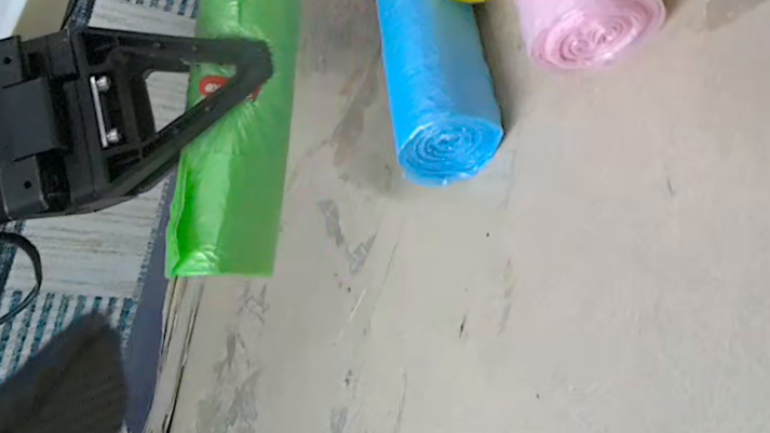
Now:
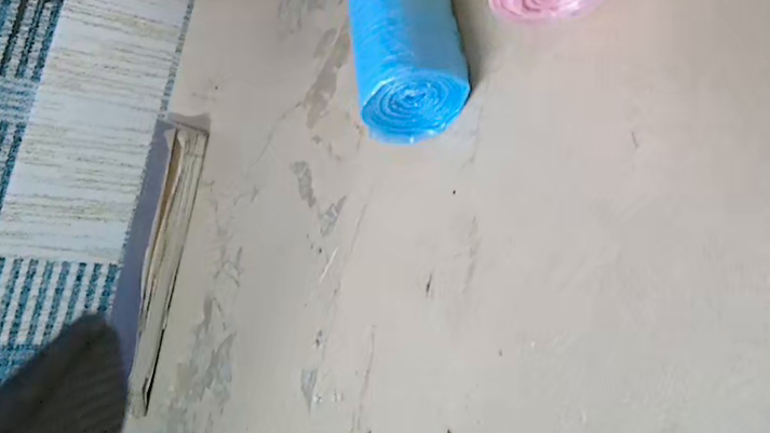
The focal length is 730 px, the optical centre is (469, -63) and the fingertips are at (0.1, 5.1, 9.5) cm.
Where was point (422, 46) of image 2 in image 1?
[458, 92]
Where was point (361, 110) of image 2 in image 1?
[397, 154]
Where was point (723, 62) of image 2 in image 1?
[757, 115]
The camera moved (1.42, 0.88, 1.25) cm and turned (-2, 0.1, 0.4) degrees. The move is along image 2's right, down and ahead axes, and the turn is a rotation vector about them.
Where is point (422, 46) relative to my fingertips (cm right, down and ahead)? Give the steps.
In image 1: (458, 92)
Lens distortion: small
Without the rotation = (458, 92) rotated by (2, -0.1, -0.4) degrees = (458, 66)
Parallax in x = 458 - 422 = 36 px
Pixels from centre = 458 - 469 = -11 px
Depth = (focal length × move right - pixels from centre × move ahead) / parallax = (730 × 1.42 - (-11) × 1.25) / 36 = (1036.6 - (-13.75)) / 36 = 1050.35 / 36 = 29.2 cm
Right of the camera ≈ -1.9 cm
Down from the camera ≈ 4.1 cm
From the fingertips = (right, down, depth) - fingertips = (-1.9, 4.1, 29.2) - (0.1, 5.1, 9.5) = (-2.0, -1.0, 19.7) cm
Between the fingers? no
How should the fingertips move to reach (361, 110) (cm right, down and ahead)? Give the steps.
In image 1: (397, 154)
Lens distortion: small
Without the rotation = (397, 154) rotated by (2, -0.1, -0.4) degrees = (398, 127)
Parallax in x = 398 - 361 = 37 px
Pixels from centre = 398 - 469 = -71 px
Depth = (focal length × move right - pixels from centre × move ahead) / parallax = (730 × 1.42 - (-71) × 1.25) / 37 = (1036.6 - (-88.75)) / 37 = 1125.35 / 37 = 30.4 cm
Right of the camera ≈ -4.5 cm
Down from the camera ≈ 6.7 cm
From the fingertips = (right, down, depth) - fingertips = (-4.5, 6.7, 30.4) - (0.1, 5.1, 9.5) = (-4.6, 1.6, 20.9) cm
Between the fingers? no
